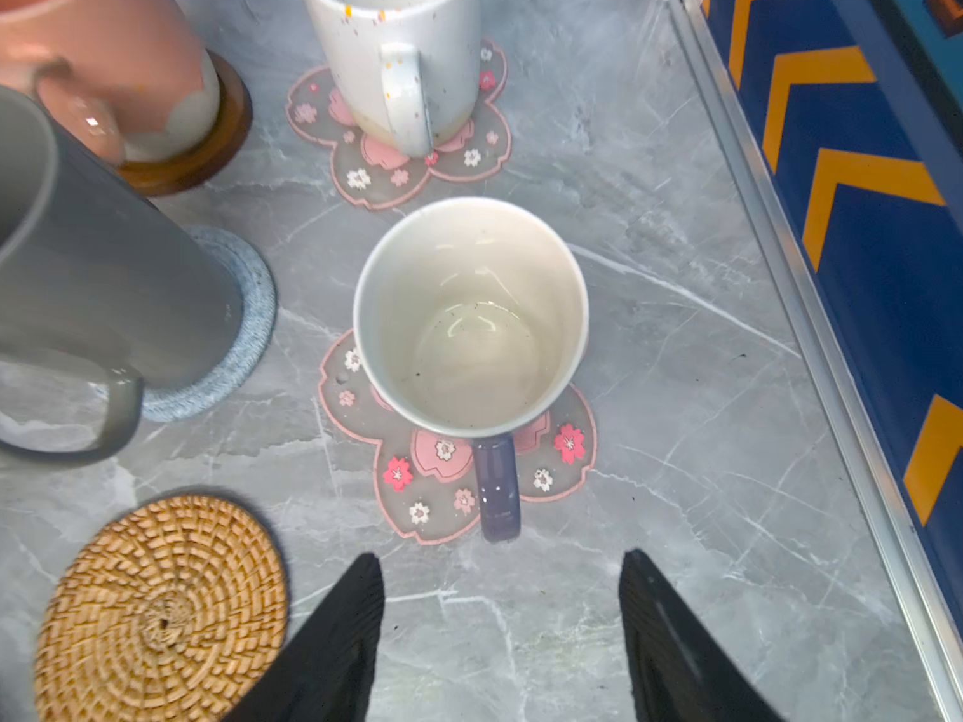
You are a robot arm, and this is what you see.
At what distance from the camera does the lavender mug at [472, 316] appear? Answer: 246 mm
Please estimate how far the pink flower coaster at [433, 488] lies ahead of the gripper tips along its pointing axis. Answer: 102 mm
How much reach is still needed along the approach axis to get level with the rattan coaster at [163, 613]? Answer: 61 mm
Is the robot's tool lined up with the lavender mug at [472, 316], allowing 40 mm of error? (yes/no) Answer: Yes
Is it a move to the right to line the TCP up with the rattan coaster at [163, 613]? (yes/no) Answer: No
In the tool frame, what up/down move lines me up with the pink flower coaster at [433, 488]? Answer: Down: 81 mm
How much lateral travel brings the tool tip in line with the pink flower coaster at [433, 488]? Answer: Left: 33 mm
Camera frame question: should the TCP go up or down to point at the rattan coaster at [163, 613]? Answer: Down
